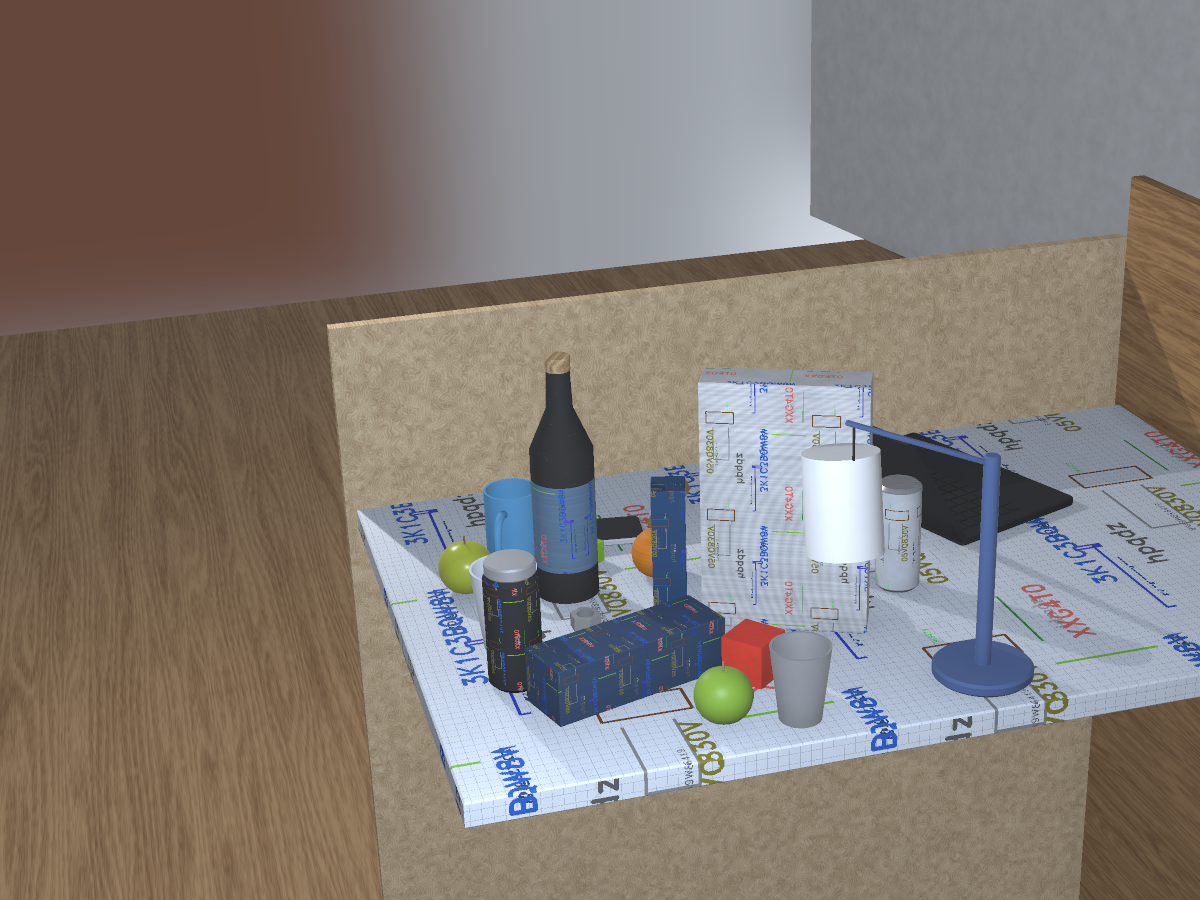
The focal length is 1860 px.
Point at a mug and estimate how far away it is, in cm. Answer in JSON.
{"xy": [509, 515], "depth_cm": 227.5}
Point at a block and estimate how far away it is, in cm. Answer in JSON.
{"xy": [750, 650], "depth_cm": 200.9}
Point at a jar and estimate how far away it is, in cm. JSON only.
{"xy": [510, 616], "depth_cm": 198.9}
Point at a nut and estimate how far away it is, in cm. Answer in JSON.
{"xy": [584, 618], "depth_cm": 215.2}
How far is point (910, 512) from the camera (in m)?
2.178
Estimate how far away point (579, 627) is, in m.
2.154
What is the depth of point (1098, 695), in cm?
198.9
